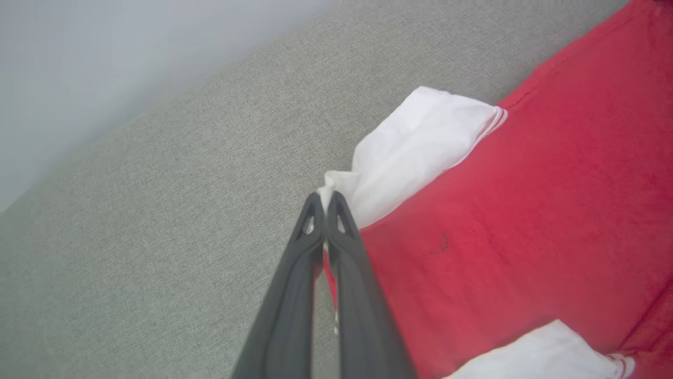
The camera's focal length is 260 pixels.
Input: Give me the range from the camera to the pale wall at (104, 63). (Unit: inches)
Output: 13.6
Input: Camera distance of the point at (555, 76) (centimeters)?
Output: 25.1
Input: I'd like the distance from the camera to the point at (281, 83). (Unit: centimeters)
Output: 28.7
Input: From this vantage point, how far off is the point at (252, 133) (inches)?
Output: 10.5
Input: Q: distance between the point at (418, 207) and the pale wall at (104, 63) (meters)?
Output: 0.453
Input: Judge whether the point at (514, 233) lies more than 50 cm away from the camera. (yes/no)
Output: No.
